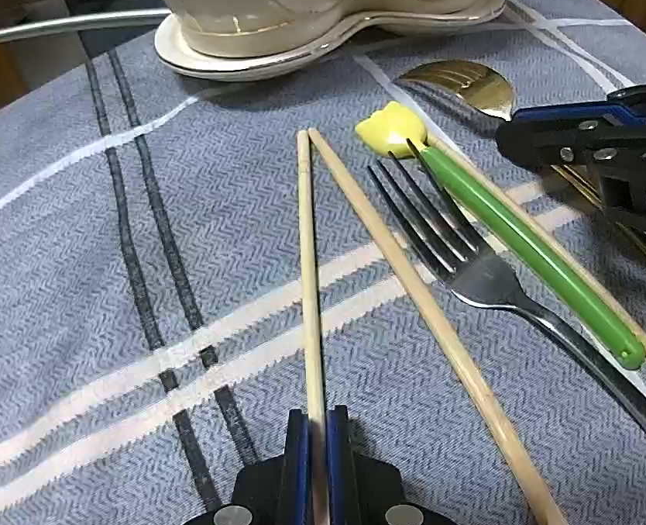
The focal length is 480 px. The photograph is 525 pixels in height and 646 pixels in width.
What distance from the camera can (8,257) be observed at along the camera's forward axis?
0.550 feet

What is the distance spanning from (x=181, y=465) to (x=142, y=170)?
0.121 m

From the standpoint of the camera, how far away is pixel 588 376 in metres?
0.128

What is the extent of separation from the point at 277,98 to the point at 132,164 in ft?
0.233

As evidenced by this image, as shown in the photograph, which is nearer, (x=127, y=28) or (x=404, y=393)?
(x=404, y=393)

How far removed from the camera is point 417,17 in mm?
204

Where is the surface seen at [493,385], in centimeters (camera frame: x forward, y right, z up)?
(13.0, 5.0, -3.5)

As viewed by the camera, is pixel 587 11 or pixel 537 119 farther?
pixel 587 11

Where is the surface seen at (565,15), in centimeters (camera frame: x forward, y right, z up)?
(25.4, 15.7, 16.6)

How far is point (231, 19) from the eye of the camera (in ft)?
0.583

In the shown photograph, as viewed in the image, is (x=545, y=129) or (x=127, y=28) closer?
(x=545, y=129)

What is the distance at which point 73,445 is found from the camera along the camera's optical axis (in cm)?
12.5

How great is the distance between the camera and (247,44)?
0.189 meters

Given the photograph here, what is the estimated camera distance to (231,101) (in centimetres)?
20.9

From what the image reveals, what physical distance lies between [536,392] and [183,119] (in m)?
0.180

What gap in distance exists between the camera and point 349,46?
0.758 ft
